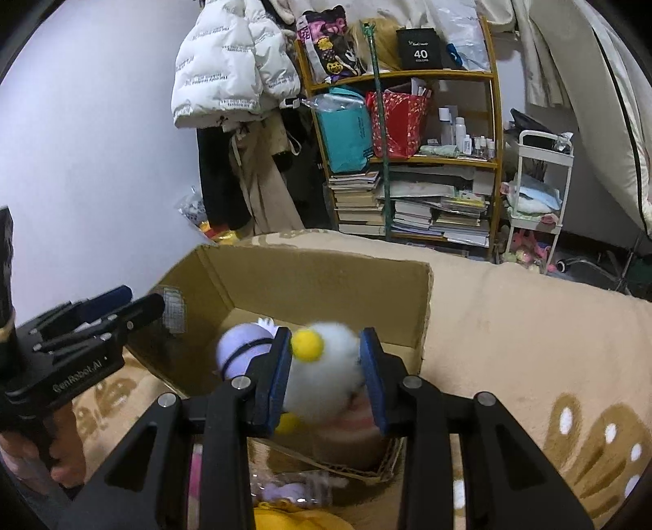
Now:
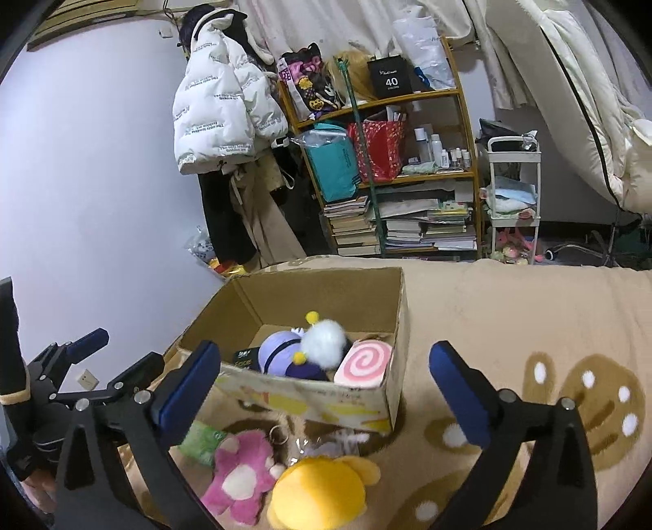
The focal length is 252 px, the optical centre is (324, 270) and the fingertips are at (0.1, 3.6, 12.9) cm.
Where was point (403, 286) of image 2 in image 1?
[432, 291]
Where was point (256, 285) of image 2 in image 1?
[228, 259]
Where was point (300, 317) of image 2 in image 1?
[285, 306]
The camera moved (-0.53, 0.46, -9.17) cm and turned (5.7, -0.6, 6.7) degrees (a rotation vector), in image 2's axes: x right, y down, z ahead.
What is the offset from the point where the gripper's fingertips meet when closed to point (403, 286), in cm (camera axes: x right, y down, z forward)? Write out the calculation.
Same point in image 1: (432, 291)
Lens distortion: small
With the camera's turn undone = (432, 291) rotated by (-5.7, 0.6, -6.7) degrees = (440, 303)
Parallax in x = 440 - 403 = 37 px
Pixels from centre = 440 - 324 = 116 px
Depth = (focal length · move right - pixels from centre · move ahead) / parallax = (252 · (-0.53) - 116 · (-9.17)) / 37 = (-133.56 - (-1063.72)) / 37 = 930.16 / 37 = 25.1 cm
Right of the camera ≈ 8.1 cm
Down from the camera ≈ 1.7 cm
From the fingertips = (right, down, depth) - fingertips = (8.1, 1.7, 25.1) - (0.1, 3.6, 12.9) = (8.0, -1.9, 12.2) cm
Is that point where the fingertips would close? no
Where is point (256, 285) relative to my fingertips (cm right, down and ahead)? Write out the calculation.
Same point in image 1: (228, 259)
Lens distortion: too large to triangulate
Estimated depth ≈ 35.5 cm
Right of the camera ≈ -9.8 cm
Down from the camera ≈ 2.2 cm
From the fingertips = (right, down, depth) - fingertips = (-9.8, 2.2, 35.5) - (0.1, 3.6, 12.9) = (-9.9, -1.4, 22.6) cm
Is that point where the fingertips would close? no
